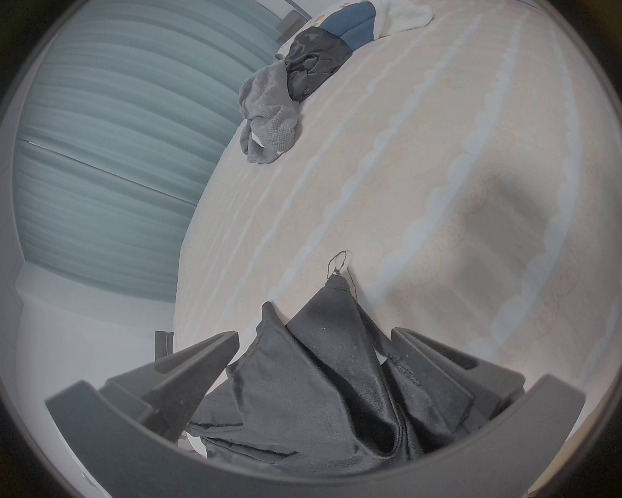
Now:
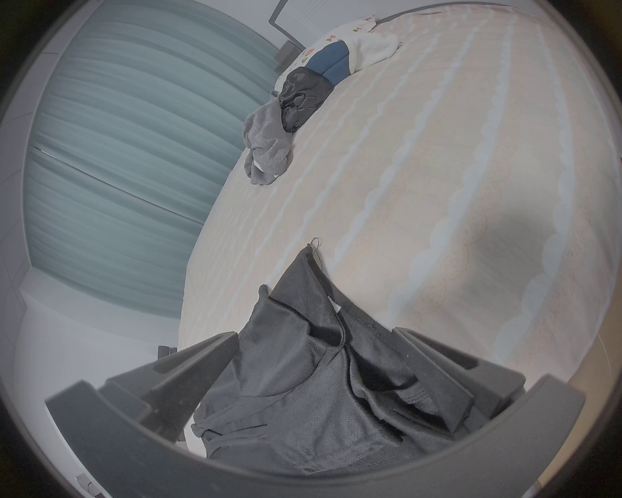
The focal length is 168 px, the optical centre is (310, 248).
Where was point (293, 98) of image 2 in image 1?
[303, 60]
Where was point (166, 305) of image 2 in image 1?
[163, 290]
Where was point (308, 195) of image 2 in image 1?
[330, 181]
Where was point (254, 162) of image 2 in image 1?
[252, 136]
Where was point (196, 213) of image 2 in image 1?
[190, 194]
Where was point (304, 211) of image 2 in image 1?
[323, 203]
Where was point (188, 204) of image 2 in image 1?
[180, 184]
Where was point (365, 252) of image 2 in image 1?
[429, 284]
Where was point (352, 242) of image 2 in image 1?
[407, 265]
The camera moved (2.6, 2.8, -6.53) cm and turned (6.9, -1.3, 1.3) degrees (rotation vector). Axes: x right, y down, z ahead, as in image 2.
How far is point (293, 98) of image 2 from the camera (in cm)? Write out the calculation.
Match in image 1: (303, 60)
Lens distortion: too large to triangulate
Depth: about 33.6 cm
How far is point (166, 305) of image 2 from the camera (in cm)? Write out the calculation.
Match in image 1: (163, 290)
Lens distortion: too large to triangulate
Depth: about 171.6 cm
